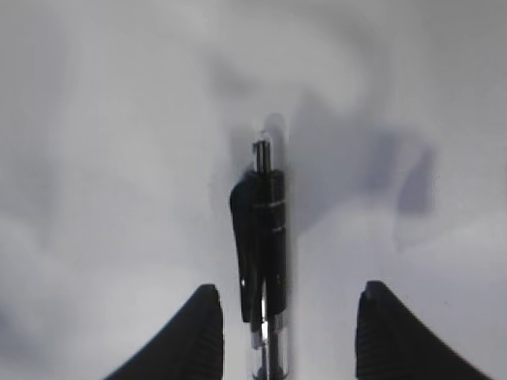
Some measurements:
Range to the pen at (267,274) in meters? A rough figure will do. Digits only.
0.14
